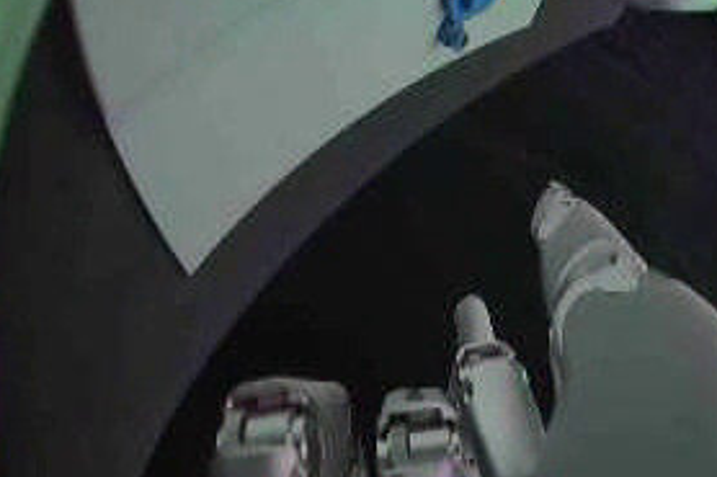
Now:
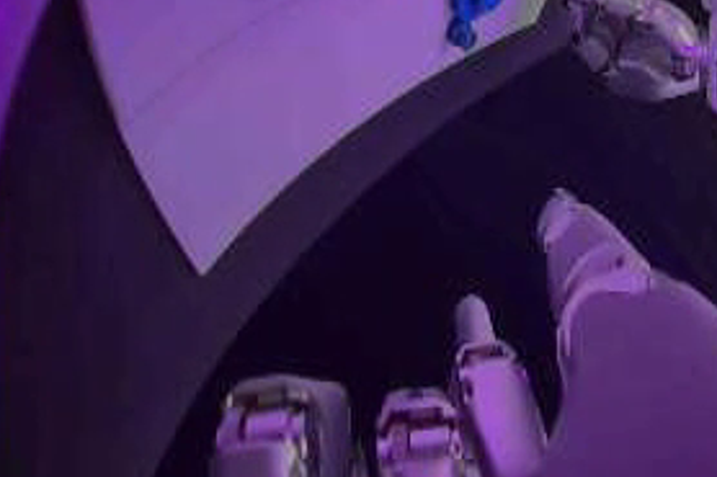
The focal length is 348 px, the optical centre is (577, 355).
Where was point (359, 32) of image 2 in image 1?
[350, 31]
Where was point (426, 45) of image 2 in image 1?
[418, 44]
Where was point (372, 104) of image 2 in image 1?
[364, 103]
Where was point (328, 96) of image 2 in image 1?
[319, 95]
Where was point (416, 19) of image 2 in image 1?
[408, 19]
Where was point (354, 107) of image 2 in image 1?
[345, 106]
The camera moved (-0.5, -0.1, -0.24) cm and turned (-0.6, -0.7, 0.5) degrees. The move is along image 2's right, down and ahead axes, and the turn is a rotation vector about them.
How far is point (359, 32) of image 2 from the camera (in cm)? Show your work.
Same point in image 1: (350, 31)
Lens distortion: too large to triangulate
Estimated depth: about 14.8 cm
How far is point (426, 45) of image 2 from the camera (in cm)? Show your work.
Same point in image 1: (418, 44)
Lens distortion: too large to triangulate
Estimated depth: about 21.5 cm
